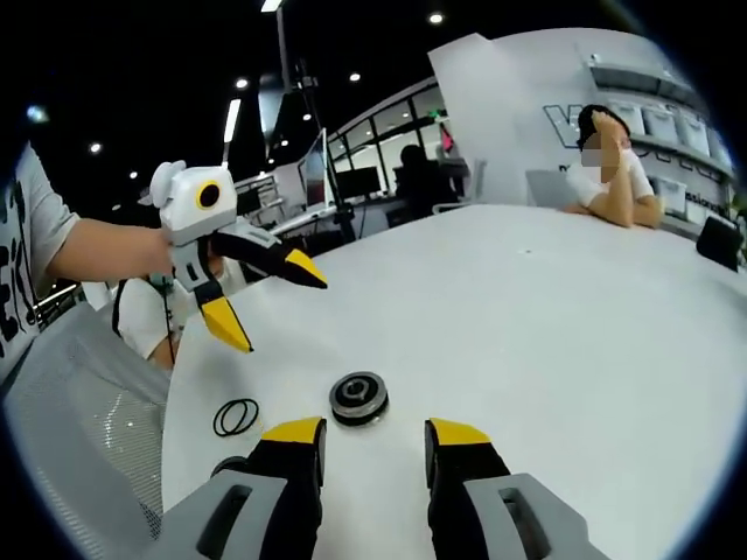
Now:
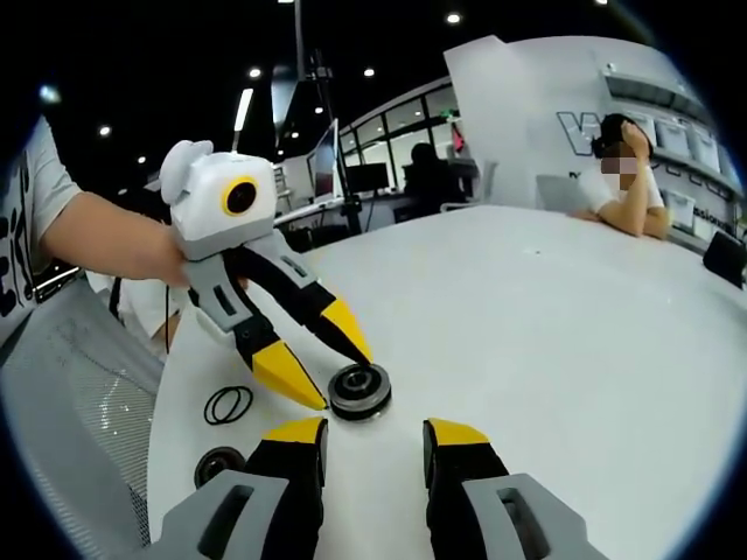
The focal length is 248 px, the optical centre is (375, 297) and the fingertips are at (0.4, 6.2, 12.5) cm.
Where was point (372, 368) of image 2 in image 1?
[369, 376]
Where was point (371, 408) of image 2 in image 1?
[369, 414]
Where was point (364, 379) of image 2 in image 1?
[362, 387]
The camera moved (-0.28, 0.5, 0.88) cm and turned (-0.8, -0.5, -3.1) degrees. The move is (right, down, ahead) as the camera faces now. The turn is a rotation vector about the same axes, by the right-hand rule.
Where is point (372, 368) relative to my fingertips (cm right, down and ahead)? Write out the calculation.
Match in image 1: (369, 376)
Lens distortion: small
Corrected for the turn = (369, 376) rotated by (0.8, 0.5, 3.1) degrees = (367, 372)
Parallax in x = 367 - 372 = -5 px, too small to triangulate
Depth ≈ 16.5 cm
Right of the camera = (x - centre x) · depth / focal length = (372 - 375) · 16.5 / 248 = -0.2 cm
Down from the camera = (y - centre y) · depth / focal length = (368 - 297) · 16.5 / 248 = 4.7 cm
From the fingertips = (right, down, depth) - fingertips = (-0.2, 4.7, 16.5) - (0.4, 6.2, 12.5) = (-0.6, -1.5, 4.0) cm
Between the fingers? no
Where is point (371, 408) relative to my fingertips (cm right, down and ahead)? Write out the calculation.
Match in image 1: (369, 414)
Lens distortion: small
Corrected for the turn = (369, 414) rotated by (0.8, 0.5, 3.1) degrees = (365, 409)
Parallax in x = 365 - 371 = -6 px, too small to triangulate
Depth ≈ 14.2 cm
Right of the camera ≈ -0.3 cm
Down from the camera ≈ 6.8 cm
From the fingertips = (right, down, depth) - fingertips = (-0.3, 6.8, 14.2) - (0.4, 6.2, 12.5) = (-0.7, 0.6, 1.7) cm
Between the fingers? no
